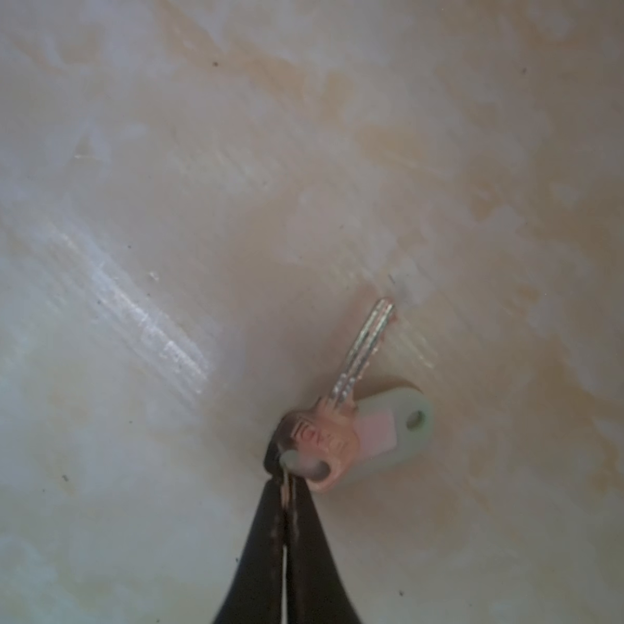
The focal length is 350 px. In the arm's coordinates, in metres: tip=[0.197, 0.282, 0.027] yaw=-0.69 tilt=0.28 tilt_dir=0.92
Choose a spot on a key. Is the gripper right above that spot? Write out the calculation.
Key: pixel (315, 434)
Where the gripper would land: (283, 492)
Error right in the picture ≈ 0.009 m
Error up in the picture ≈ 0.015 m
Picture right, in the arm's axes = (cos(yaw), sin(yaw)) = (cos(-0.69), sin(-0.69)) = (0.771, -0.637)
Picture up, in the arm's axes = (-sin(yaw), cos(yaw)) = (0.637, 0.771)
Move = error right × picture right + error up × picture up = 0.009 × (0.771, -0.637) + 0.015 × (0.637, 0.771) = (0.016, 0.006) m
New position = tip + move = (0.197, 0.282) + (0.016, 0.006) = (0.213, 0.288) m
Length of the move = √(0.016² + 0.006²) = 0.017 m
Lined up (within 0.02 m)? 0.017 < 0.02, so yes
